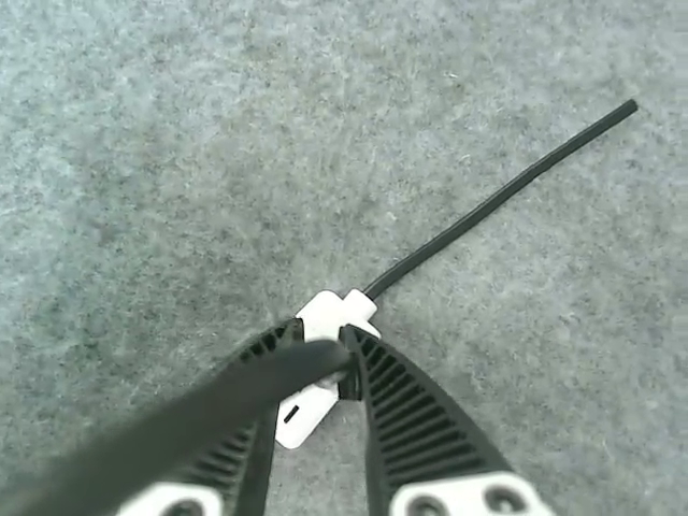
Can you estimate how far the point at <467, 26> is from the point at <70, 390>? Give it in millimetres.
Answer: 224 mm.
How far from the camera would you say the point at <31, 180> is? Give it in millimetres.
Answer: 201 mm.
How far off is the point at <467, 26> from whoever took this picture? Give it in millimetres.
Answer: 218 mm.
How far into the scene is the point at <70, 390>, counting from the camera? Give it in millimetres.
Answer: 188 mm.
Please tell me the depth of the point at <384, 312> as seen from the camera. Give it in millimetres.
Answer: 196 mm.
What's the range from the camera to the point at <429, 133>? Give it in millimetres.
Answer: 210 mm.
